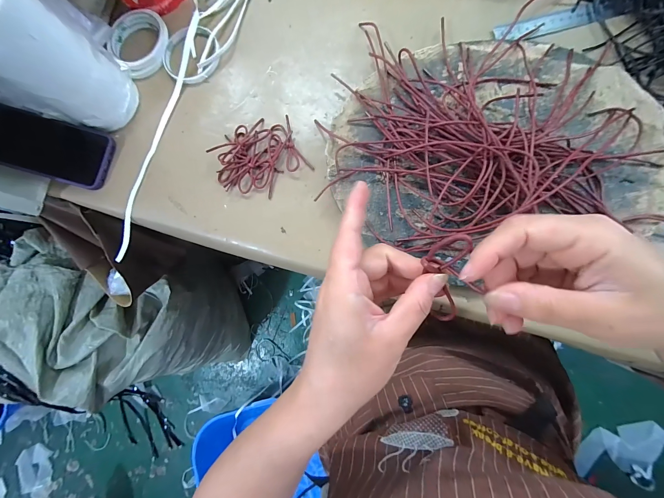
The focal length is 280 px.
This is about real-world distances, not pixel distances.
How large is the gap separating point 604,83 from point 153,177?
0.542 metres

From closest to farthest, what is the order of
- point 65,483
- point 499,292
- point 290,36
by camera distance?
point 499,292 < point 290,36 < point 65,483

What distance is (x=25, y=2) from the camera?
0.868 ft

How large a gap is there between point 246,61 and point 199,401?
107.3 centimetres

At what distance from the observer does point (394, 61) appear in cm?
32.8

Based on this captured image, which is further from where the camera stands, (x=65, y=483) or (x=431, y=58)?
(x=65, y=483)

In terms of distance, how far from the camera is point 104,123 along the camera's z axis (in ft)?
1.174

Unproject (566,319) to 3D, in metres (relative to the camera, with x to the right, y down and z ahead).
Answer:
(0.122, 0.037, 0.145)

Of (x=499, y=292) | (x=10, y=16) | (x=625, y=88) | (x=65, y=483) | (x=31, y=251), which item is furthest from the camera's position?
(x=65, y=483)

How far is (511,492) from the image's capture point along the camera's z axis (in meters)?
0.191

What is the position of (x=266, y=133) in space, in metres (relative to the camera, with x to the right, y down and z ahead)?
(-0.083, -0.147, 0.355)

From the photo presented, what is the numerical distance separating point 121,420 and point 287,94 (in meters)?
1.228

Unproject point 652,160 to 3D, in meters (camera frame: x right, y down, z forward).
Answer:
(0.325, -0.089, 0.282)

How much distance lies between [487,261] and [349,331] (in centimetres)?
8.7

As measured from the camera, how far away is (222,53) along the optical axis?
0.381m

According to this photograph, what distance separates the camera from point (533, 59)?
0.311m

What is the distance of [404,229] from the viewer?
0.311 metres

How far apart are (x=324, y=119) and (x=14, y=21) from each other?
0.990ft

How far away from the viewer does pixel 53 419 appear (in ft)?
3.226

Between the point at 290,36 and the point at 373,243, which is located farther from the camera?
the point at 290,36

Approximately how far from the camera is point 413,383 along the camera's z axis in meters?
0.324

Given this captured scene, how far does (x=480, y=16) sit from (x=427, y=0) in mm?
69

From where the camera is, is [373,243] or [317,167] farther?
[317,167]
